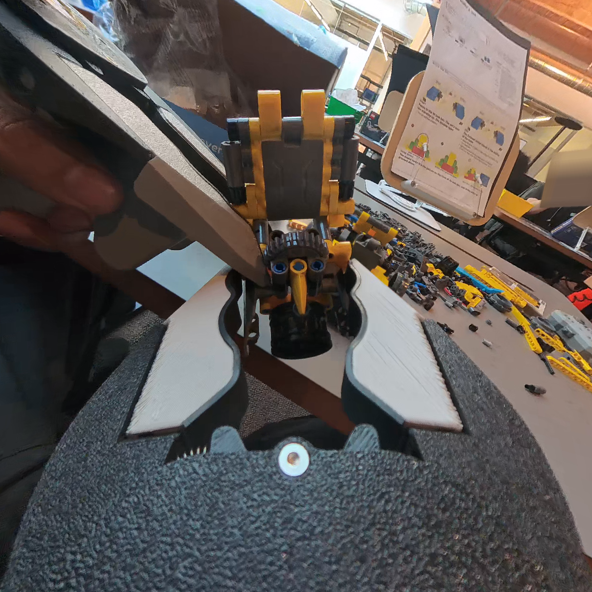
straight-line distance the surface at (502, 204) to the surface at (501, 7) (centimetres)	507.4
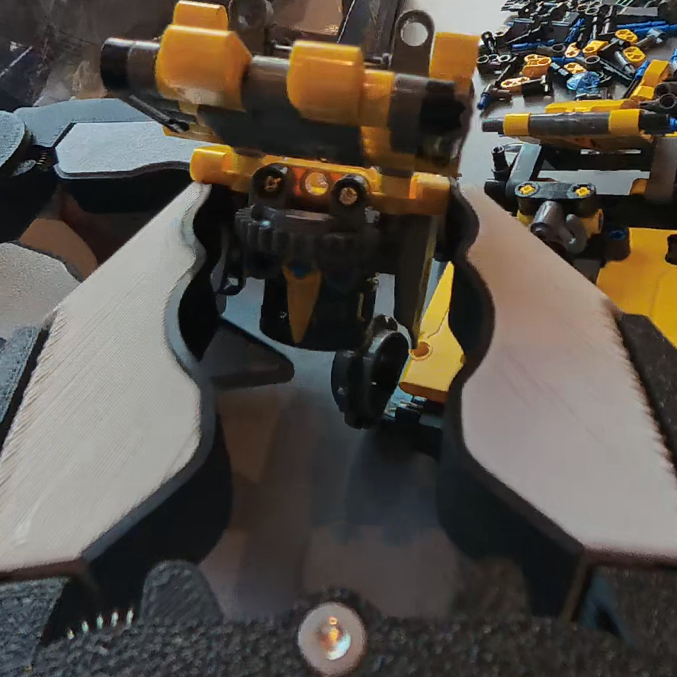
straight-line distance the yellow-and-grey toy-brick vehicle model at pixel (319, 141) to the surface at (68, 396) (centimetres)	5.8
